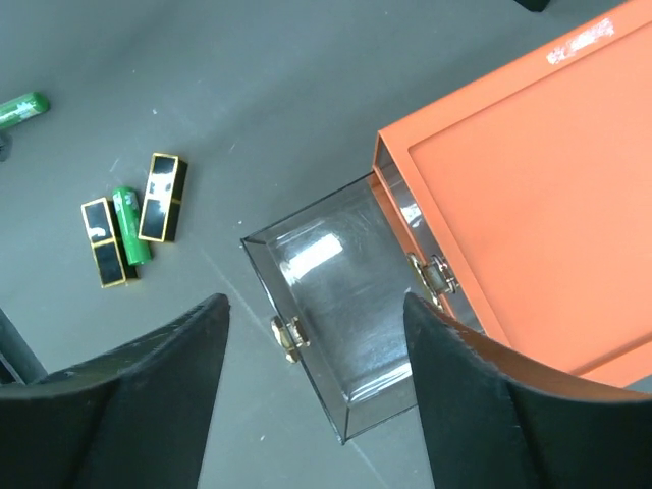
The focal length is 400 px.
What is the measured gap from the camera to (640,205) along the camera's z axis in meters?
0.19

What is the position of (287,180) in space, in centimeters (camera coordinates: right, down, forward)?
(-3.3, -5.9, 35.0)

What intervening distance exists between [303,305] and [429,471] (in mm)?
175

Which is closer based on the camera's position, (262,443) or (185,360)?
(185,360)

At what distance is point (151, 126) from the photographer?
36.1 centimetres

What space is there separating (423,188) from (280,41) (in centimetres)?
24.0

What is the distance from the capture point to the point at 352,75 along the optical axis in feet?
1.14

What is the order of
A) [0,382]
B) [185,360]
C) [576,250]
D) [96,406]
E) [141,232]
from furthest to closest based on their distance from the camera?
[0,382]
[141,232]
[576,250]
[185,360]
[96,406]

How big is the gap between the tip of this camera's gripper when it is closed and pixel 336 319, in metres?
0.20

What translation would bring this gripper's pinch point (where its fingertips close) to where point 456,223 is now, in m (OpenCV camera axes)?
(0.068, -0.032, 0.045)

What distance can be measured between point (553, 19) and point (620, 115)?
0.20 m

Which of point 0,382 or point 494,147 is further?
point 0,382

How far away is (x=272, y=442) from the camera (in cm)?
34.3

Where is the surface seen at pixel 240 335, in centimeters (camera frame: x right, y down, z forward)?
(-7.4, 7.7, 34.8)

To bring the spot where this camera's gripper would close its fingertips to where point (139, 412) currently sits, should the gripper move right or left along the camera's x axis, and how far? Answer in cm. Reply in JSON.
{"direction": "left", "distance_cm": 3.2}

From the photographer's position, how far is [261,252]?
1.111ft

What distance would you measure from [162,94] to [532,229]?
32.8 centimetres

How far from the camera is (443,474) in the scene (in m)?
0.10

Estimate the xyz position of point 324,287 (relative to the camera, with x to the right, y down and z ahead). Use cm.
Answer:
(-0.1, 3.4, 34.4)

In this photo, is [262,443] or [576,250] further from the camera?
[262,443]

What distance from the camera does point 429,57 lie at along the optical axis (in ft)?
1.13

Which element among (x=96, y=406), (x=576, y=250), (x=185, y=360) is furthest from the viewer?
(x=576, y=250)

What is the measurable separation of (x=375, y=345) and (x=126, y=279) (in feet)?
0.72

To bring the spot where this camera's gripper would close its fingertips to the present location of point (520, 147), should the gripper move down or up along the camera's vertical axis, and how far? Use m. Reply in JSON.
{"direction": "up", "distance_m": 0.069}

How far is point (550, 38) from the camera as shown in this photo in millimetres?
337

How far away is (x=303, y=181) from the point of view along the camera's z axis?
349 mm

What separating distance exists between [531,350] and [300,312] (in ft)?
0.64
